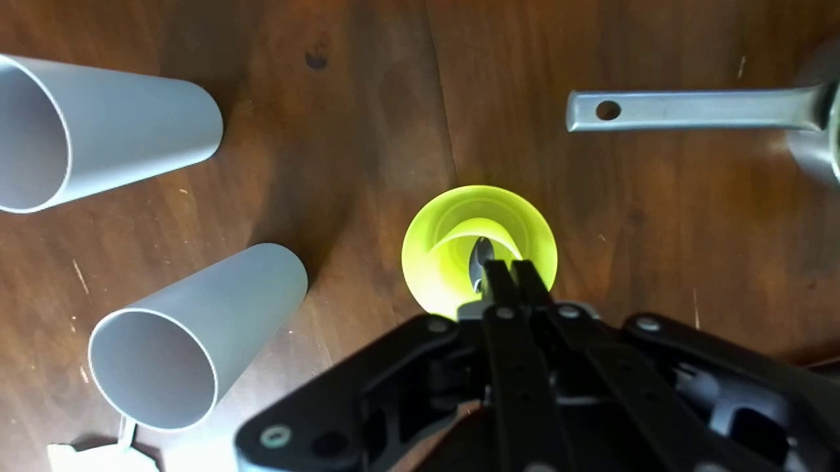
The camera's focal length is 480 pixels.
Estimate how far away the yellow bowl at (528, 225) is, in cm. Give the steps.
Actual size: about 11.8 cm
Edge pixels: (402, 270), (547, 223)
Size in pixels = sqrt((547 - 402)^2 + (270 - 223)^2) = 152 px
Distance = focal length * actual size / size in pixels = 480 * 11.8 / 152 = 37.3 cm
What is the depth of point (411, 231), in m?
0.376
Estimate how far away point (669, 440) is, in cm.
7.5
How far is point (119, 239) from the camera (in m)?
0.473
